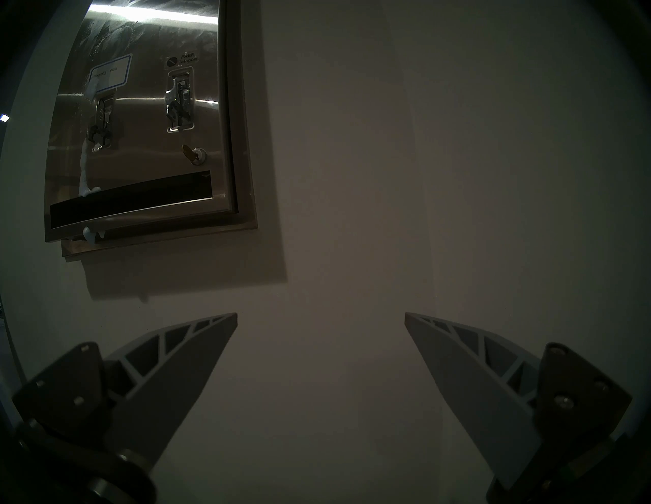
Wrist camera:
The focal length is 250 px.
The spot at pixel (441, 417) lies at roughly 34.9 cm from the camera.
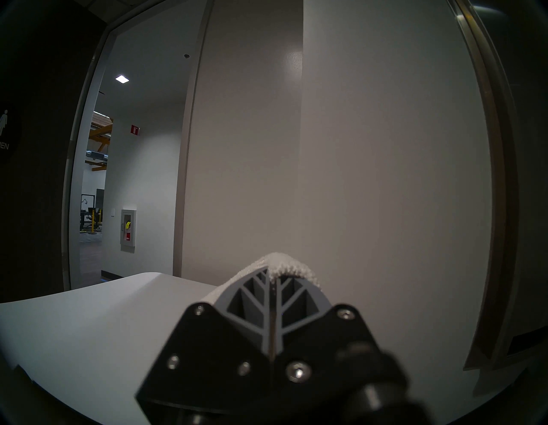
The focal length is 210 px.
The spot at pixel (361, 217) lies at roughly 28.6 cm from the camera.
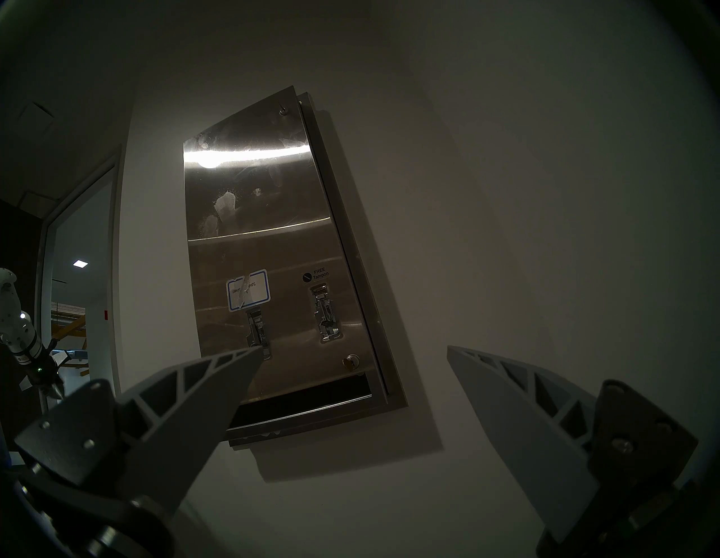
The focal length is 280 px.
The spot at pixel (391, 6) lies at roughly 61.9 cm from the camera.
